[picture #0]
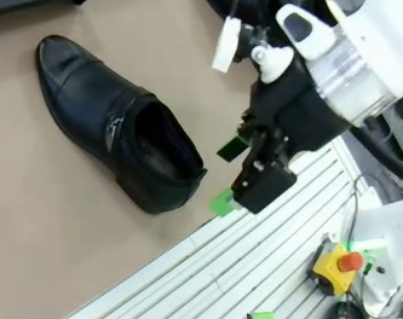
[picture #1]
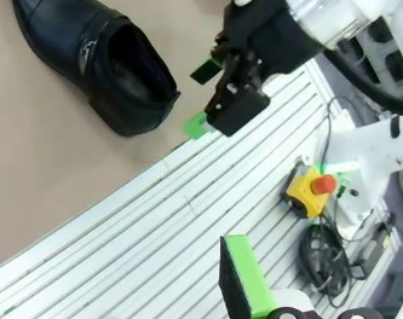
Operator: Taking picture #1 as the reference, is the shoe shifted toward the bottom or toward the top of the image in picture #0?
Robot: Toward the bottom
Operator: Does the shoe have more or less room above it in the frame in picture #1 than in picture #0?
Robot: Less
